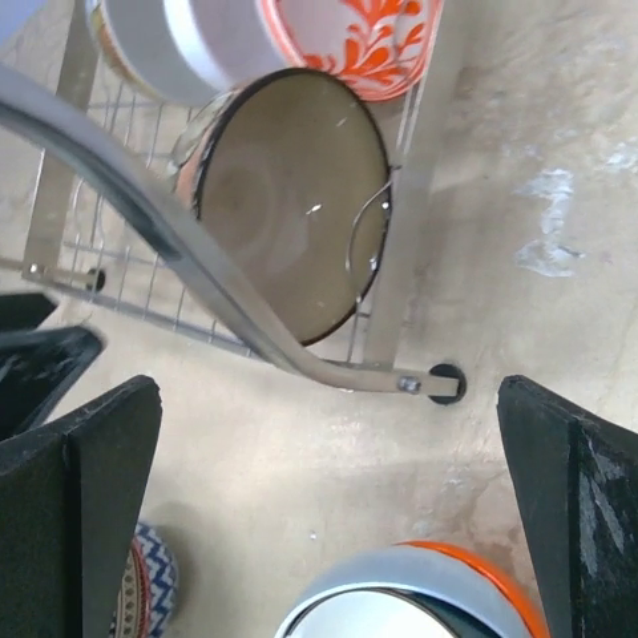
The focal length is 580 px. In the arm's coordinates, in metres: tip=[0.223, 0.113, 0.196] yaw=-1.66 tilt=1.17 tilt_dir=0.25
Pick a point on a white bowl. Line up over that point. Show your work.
White bowl: at (400, 568)
Spot straight below the gripper: (558, 402)
Gap right in the image ~ -0.037 m
Gap up in the image ~ -0.069 m
Image right, in the arm's axes = (cos(yaw), sin(yaw)) = (cos(-1.66), sin(-1.66)) = (-0.089, -0.996)
Image up, in the arm's axes = (-sin(yaw), cos(yaw)) = (0.996, -0.089)
Move = gap right * image right + gap up * image up = -0.037 * (-0.089, -0.996) + (-0.069) * (0.996, -0.089) = (-0.065, 0.043) m
Target = tip + move = (0.223, 0.113) + (-0.065, 0.043) = (0.158, 0.156) m
Length of the move = sqrt((-0.065)**2 + 0.043**2) = 0.078 m
Lined up to begin with (within 0.02 m)? 0.078 >= 0.02, so no
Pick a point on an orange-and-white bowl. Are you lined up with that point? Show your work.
Orange-and-white bowl: at (358, 39)
Spot straight below the gripper: (558, 402)
Gap right in the image ~ -0.079 m
Gap up in the image ~ 0.204 m
Image right, in the arm's axes = (cos(yaw), sin(yaw)) = (cos(-1.66), sin(-1.66)) = (-0.089, -0.996)
Image up, in the arm's axes = (-sin(yaw), cos(yaw)) = (0.996, -0.089)
Move = gap right * image right + gap up * image up = -0.079 * (-0.089, -0.996) + 0.204 * (0.996, -0.089) = (0.210, 0.061) m
Target = tip + move = (0.223, 0.113) + (0.210, 0.061) = (0.433, 0.174) m
Length of the move = sqrt(0.210**2 + 0.061**2) = 0.219 m
Lined up (within 0.02 m)? 0.219 >= 0.02, so no
